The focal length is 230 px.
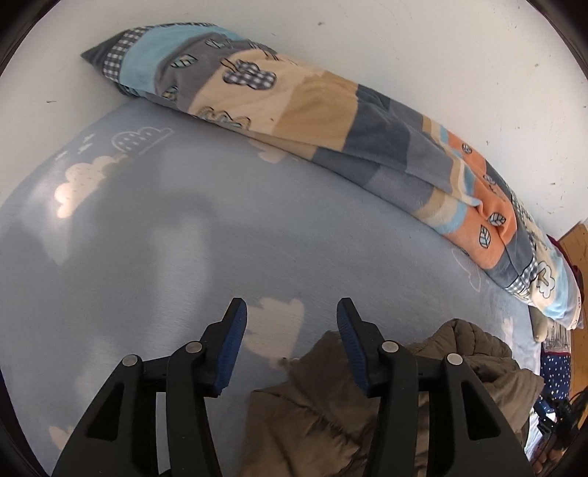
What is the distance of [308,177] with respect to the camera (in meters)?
0.382

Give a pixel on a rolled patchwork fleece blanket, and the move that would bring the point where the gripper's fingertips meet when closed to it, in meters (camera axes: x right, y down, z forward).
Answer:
(312, 121), offset (0.035, -0.245, 0.210)

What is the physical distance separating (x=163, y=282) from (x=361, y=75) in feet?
2.652

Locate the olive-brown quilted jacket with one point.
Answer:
(330, 403)

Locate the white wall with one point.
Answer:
(404,55)

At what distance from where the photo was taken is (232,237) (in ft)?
0.908

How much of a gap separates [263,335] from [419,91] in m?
0.833

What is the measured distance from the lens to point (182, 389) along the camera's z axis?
5.3 centimetres

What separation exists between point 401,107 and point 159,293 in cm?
76.2

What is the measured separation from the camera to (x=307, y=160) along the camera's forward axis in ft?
1.335

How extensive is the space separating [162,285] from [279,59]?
1.578 feet

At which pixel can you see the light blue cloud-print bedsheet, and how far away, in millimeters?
(183, 239), 255 millimeters

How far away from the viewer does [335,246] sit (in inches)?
12.50

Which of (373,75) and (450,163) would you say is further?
(373,75)

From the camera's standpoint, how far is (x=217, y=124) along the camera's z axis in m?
0.377

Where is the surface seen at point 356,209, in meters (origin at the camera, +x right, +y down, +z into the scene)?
(0.110, -0.063, 0.375)

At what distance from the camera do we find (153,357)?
17.4 centimetres

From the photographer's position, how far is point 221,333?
0.276 feet

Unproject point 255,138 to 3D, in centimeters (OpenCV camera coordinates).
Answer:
(-7.0, -20.3, 38.7)

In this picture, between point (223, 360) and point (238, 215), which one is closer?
point (223, 360)

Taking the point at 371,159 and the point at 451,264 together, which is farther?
the point at 451,264
